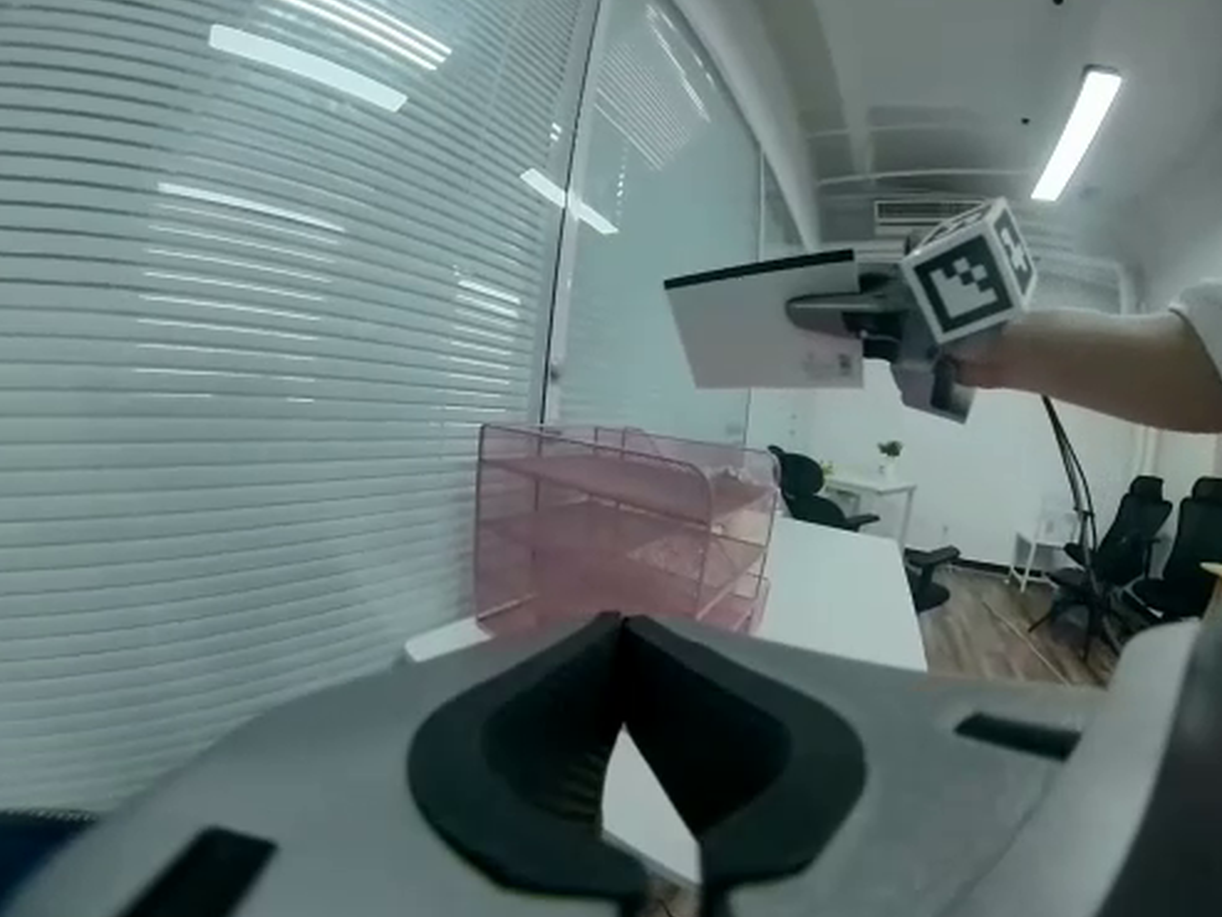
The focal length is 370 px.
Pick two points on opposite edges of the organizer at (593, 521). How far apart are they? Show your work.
Actual span ≈ 37.2 cm
Edge pixels: (477, 530), (769, 530)
Span in pixels = 769 - 477 = 292 px
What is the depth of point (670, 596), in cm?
30.2
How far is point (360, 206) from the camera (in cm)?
32.2
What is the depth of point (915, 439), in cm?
287.5
